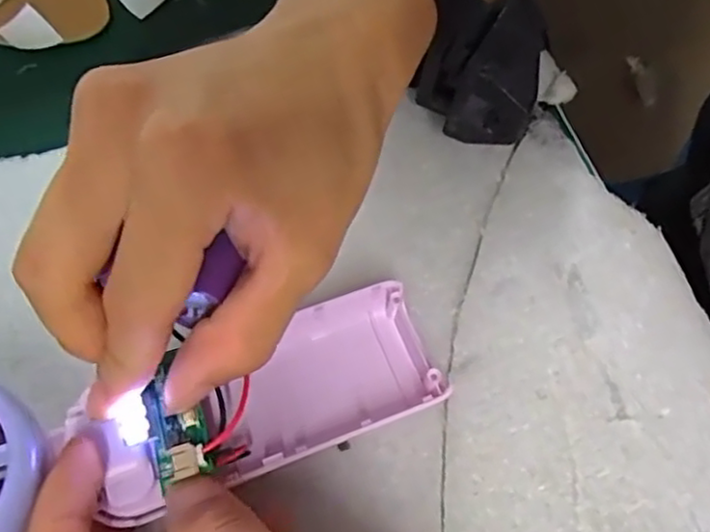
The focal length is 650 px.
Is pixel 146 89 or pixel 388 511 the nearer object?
pixel 146 89

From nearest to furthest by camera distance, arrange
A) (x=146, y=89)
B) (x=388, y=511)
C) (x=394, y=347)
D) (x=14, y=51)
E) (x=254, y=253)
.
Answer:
(x=146, y=89), (x=254, y=253), (x=388, y=511), (x=394, y=347), (x=14, y=51)

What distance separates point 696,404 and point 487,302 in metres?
0.071

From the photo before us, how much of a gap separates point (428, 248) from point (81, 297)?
123mm

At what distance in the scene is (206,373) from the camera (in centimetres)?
17.4

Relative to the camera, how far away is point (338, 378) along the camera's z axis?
0.697 feet

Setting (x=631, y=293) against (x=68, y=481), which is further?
(x=631, y=293)

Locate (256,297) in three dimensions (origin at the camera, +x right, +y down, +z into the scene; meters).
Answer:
(-0.025, 0.008, 0.171)

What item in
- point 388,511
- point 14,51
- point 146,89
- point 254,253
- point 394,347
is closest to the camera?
point 146,89

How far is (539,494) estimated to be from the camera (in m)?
0.194

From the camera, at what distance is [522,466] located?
198 mm

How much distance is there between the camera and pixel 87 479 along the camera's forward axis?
0.164 m

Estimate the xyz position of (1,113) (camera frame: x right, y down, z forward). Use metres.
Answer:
(-0.162, -0.071, 0.299)

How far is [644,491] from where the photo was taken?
19.2 cm

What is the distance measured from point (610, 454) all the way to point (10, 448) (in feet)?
0.537

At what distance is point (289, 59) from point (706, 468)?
0.557 feet

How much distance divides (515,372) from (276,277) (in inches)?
3.49

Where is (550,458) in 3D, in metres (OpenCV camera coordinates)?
(0.059, 0.057, 0.198)

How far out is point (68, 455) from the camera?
0.549ft

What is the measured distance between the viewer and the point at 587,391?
0.680ft

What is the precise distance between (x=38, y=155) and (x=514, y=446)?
21.2cm

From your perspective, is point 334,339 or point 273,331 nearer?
point 273,331

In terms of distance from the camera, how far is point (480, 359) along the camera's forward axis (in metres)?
0.215
